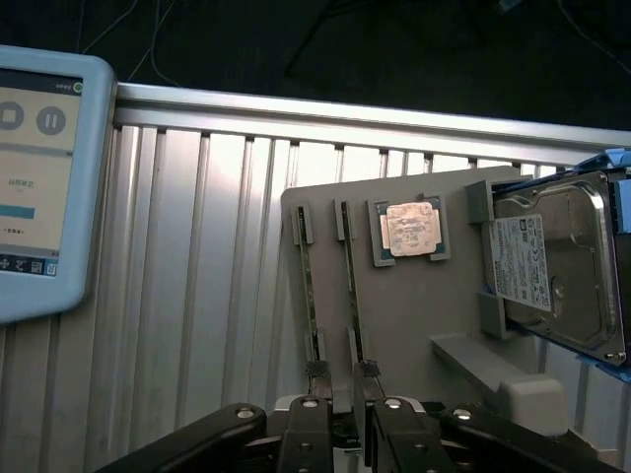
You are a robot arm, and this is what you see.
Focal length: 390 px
distance camera the spot at pixel (x=142, y=303)
Roughly 344 millimetres from the viewpoint.

Does the spot at pixel (x=422, y=441) lie beyond 200 millimetres of the camera? (yes/no)
no

farther from camera: the spot at pixel (x=577, y=33) or the spot at pixel (x=103, y=402)?
The spot at pixel (x=577, y=33) is the farther one.

Is distance camera to the spot at pixel (x=155, y=399) smaller than 500 millimetres? (yes/no)
yes

What's the z-distance of the spot at pixel (x=35, y=428) from the camera?
Looks like 343 millimetres.

